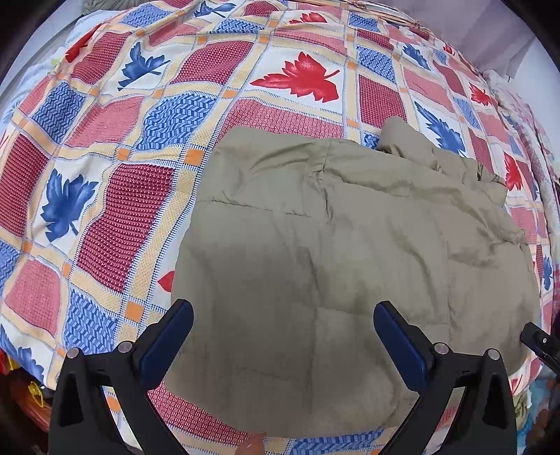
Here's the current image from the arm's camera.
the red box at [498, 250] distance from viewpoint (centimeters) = red box not found
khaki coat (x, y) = [350, 252]
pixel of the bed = [105, 196]
